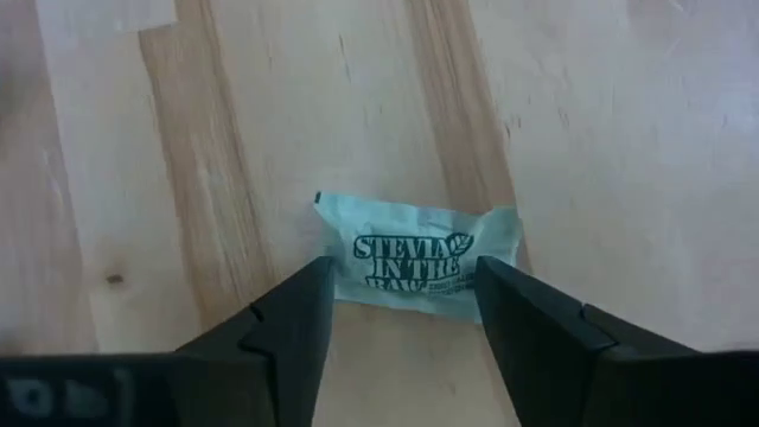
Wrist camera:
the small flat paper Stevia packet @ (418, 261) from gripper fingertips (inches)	0.3
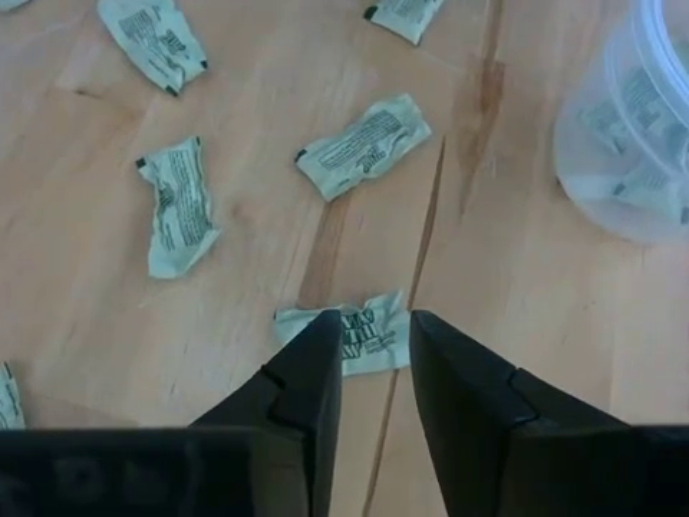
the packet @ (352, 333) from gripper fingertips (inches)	2.8
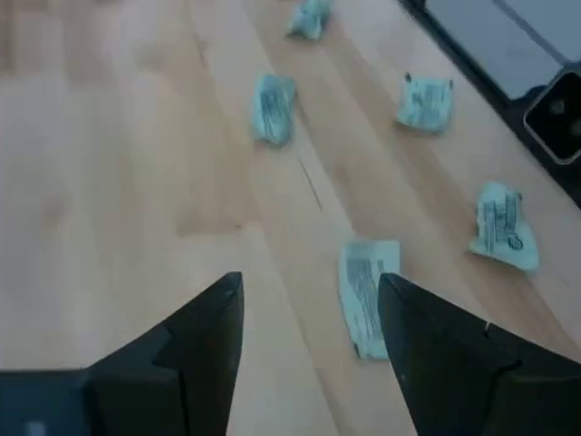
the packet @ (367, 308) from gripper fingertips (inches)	3.1
